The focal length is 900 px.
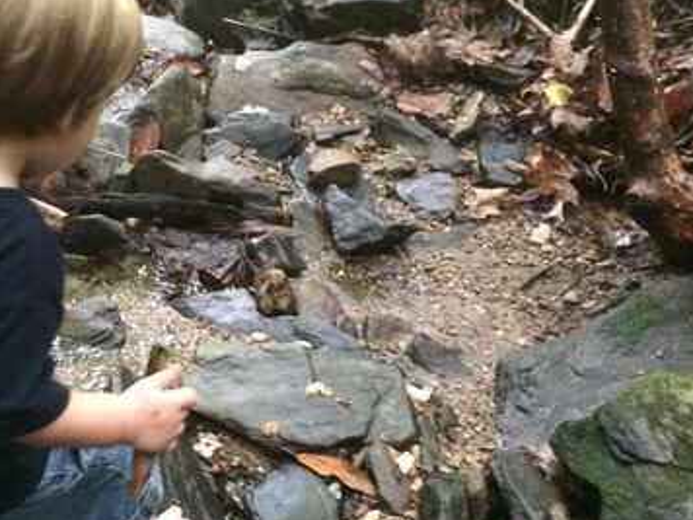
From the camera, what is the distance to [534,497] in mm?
2717

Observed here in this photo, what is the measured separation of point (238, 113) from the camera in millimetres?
4738

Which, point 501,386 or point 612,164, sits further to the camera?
point 612,164

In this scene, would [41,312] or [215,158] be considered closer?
[41,312]

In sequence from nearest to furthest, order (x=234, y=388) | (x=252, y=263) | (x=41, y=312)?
(x=41, y=312) → (x=234, y=388) → (x=252, y=263)

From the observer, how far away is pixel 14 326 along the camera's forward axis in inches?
53.8

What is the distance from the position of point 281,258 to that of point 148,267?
557 mm

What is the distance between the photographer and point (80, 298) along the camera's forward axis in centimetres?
343

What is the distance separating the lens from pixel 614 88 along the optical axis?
3583 mm

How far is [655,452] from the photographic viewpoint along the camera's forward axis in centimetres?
261

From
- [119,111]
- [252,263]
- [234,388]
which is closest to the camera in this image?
[234,388]

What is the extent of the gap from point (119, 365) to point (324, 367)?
0.73 m

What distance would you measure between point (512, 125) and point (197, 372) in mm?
2438

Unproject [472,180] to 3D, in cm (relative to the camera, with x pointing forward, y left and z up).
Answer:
(460, -62, 40)

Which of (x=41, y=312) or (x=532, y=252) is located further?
(x=532, y=252)

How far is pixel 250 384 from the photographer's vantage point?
3.07 m

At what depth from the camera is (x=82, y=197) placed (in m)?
3.74

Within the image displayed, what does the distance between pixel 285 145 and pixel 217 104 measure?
1.81 ft

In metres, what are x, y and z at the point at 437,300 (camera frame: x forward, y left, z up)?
(3.89, -0.37, -0.17)

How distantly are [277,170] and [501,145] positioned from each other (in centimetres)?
116

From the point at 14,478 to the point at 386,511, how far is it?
139 centimetres

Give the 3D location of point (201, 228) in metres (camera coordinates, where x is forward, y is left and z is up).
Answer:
(3.93, 0.64, 0.14)

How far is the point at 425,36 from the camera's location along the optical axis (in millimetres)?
5226
